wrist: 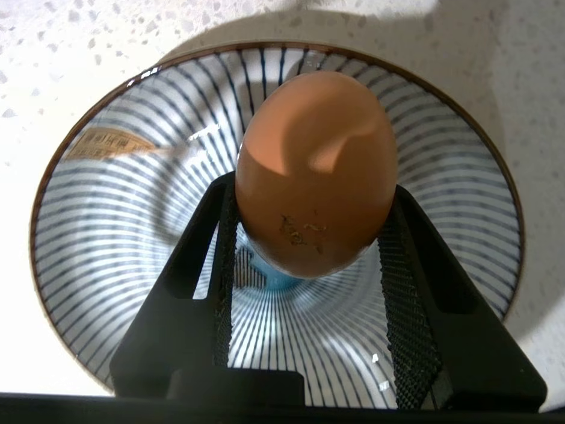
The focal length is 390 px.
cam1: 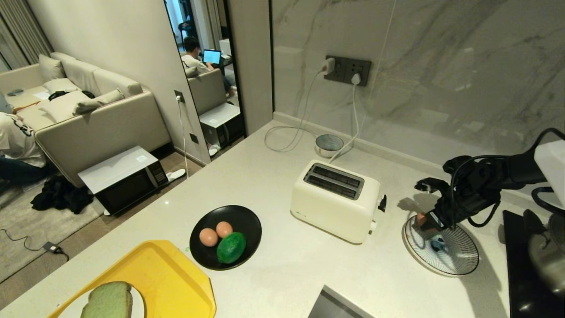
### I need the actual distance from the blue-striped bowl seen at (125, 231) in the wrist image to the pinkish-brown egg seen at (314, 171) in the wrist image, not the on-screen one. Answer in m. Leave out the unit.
0.102

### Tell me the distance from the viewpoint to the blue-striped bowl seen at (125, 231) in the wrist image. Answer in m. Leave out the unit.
0.163

